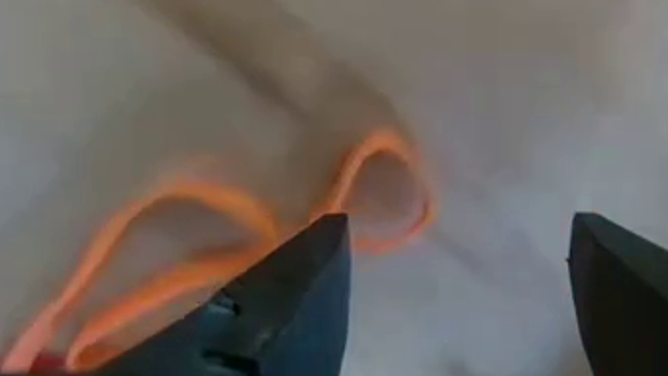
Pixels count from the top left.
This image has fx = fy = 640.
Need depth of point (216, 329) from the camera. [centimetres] About 6.9 cm.
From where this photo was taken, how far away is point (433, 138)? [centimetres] About 11.6 cm.
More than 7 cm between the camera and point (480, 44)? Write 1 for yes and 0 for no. 1
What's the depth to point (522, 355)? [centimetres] About 13.8 cm.
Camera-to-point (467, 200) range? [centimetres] About 12.2 cm.
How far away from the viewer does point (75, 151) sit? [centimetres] About 11.8 cm.
